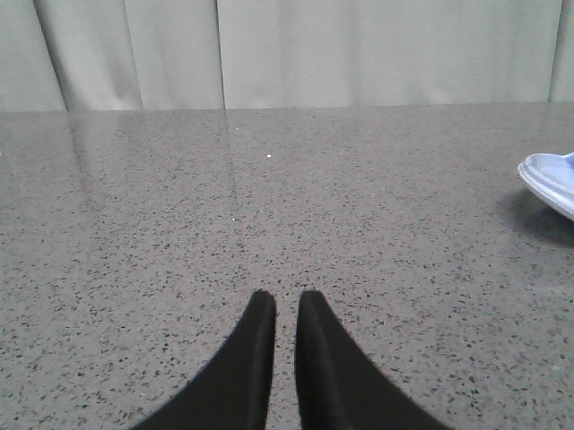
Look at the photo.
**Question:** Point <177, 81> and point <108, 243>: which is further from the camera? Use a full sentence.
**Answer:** Of point <177, 81> and point <108, 243>, the more remote from the camera is point <177, 81>.

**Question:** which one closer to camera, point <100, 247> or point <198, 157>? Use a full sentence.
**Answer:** In the comparison between point <100, 247> and point <198, 157>, the closer to the camera is point <100, 247>.

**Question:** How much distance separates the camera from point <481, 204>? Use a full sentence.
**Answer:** By my estimate, point <481, 204> is 335 millimetres from the camera.

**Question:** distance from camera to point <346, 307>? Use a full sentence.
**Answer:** Seen from the camera, point <346, 307> lies at a depth of 236 millimetres.

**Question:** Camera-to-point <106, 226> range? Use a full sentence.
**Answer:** The distance from the camera to point <106, 226> is 329 millimetres.

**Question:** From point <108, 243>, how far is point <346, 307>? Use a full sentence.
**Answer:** A string stretched from point <108, 243> to point <346, 307> would measure 173 millimetres.

